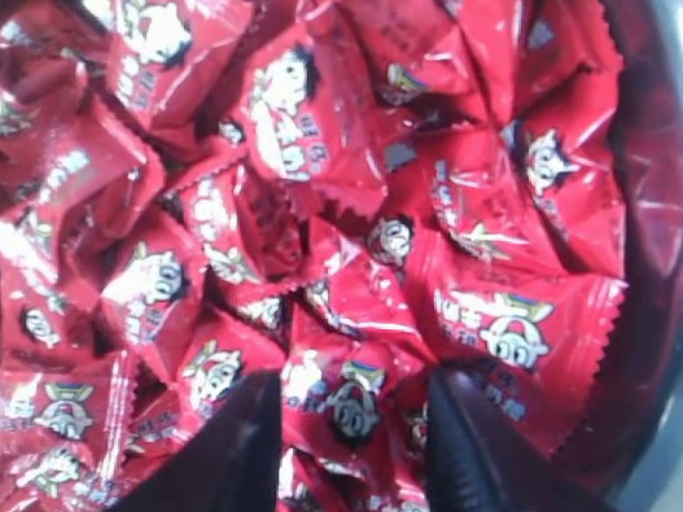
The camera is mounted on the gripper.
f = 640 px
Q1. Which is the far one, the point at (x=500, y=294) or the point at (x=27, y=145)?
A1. the point at (x=27, y=145)

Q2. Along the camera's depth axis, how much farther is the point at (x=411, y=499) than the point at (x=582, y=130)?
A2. 39 mm

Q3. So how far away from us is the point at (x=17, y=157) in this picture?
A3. 151 mm

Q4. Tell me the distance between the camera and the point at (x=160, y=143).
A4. 143 mm

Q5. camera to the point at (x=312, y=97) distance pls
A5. 113 mm

